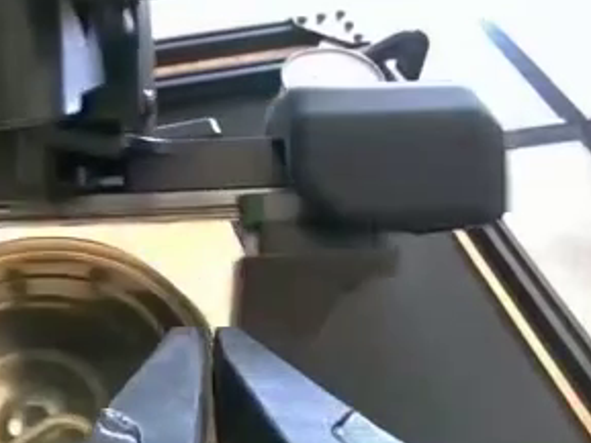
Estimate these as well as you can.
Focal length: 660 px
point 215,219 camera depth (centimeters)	14.5
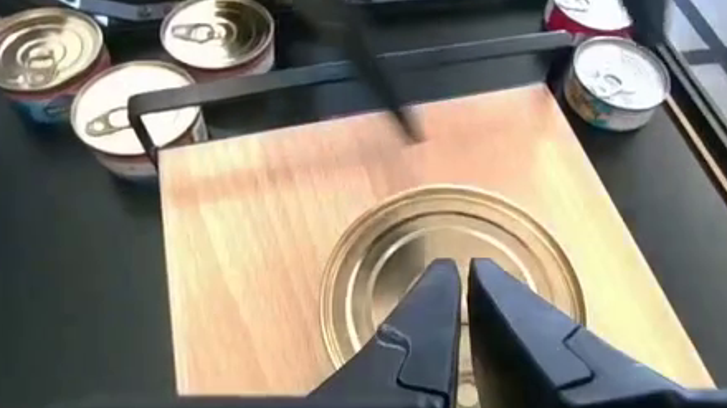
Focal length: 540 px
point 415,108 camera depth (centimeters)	27.1
